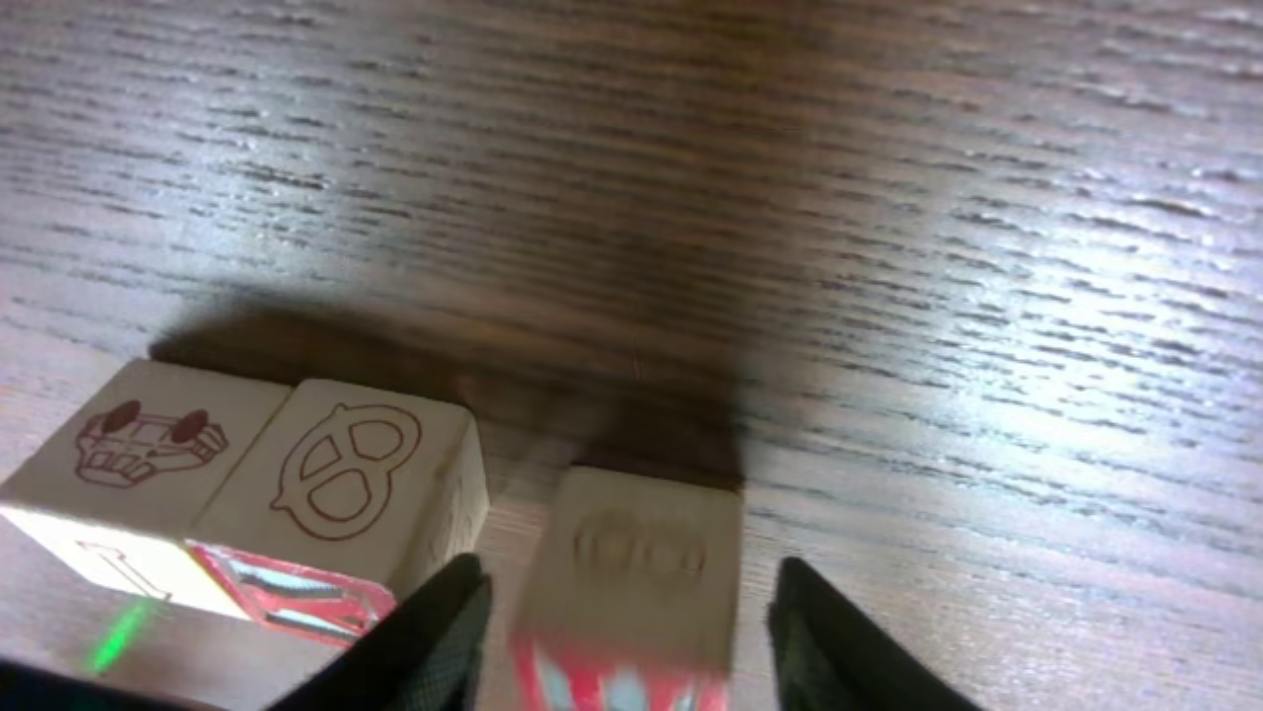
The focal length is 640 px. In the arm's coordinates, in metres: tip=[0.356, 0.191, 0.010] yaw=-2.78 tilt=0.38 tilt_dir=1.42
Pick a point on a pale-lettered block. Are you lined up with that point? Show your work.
Pale-lettered block: pixel (115, 484)
Where the gripper would land: (624, 588)
Gap right in the image ≈ -0.072 m
Gap up in the image ≈ 0.016 m
Image right, in the arm's axes = (cos(yaw), sin(yaw)) = (cos(-2.78), sin(-2.78)) = (-0.935, -0.354)
Image up, in the arm's axes = (-sin(yaw), cos(yaw)) = (0.354, -0.935)
Move = gap right · image right + gap up · image up = -0.072 · (-0.935, -0.354) + 0.016 · (0.354, -0.935) = (0.073, 0.011) m
Target = tip + move = (0.356, 0.191) + (0.073, 0.011) = (0.429, 0.202) m
Distance to move = √(0.073² + 0.011²) = 0.074 m
Lined up (within 0.02 m)? 0.074 ≥ 0.02, so no
